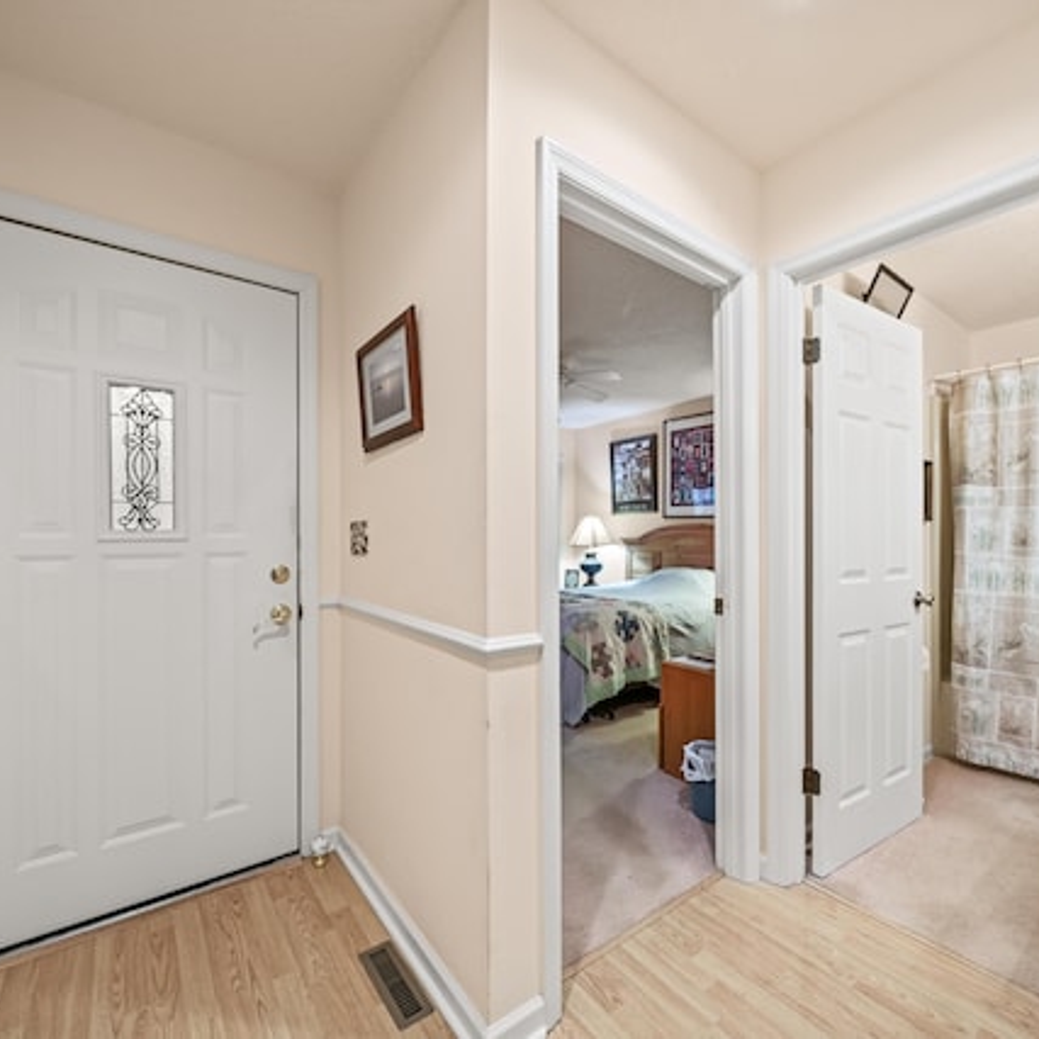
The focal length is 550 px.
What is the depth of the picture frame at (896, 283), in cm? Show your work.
Opposite edges: (870, 278), (912, 299)
True span ≈ 19.8 cm
Span in the image = sqrt((912 - 870)^2 + (299 - 278)^2) = 47 px
Depth = focal length * true span / span in the image = 550 * 19.8 / 47 = 231.7 cm
